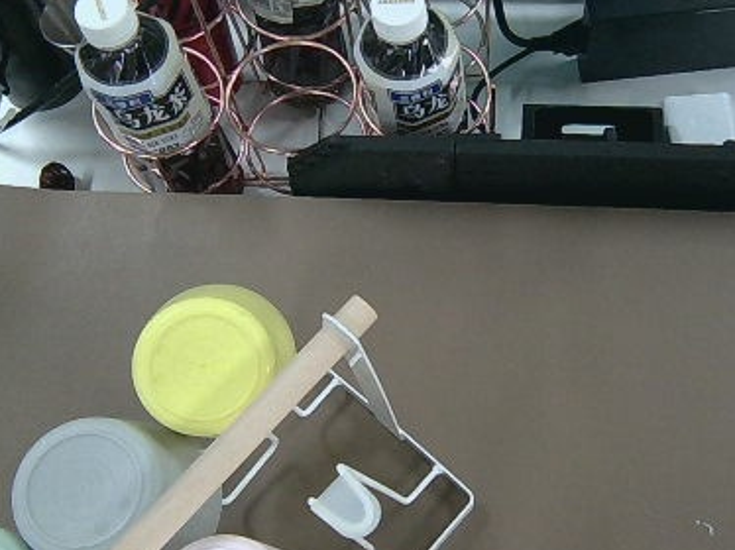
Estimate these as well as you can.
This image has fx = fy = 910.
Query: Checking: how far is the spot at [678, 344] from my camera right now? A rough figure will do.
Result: I'd estimate 52 cm.
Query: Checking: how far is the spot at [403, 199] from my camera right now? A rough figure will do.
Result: I'd estimate 58 cm.
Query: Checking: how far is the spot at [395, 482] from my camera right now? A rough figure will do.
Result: I'd estimate 51 cm.
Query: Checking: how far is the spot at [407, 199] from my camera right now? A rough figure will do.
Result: I'd estimate 58 cm.
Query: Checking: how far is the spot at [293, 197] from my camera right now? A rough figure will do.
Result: I'd estimate 59 cm.
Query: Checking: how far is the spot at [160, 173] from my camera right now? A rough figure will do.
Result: I'd estimate 62 cm.
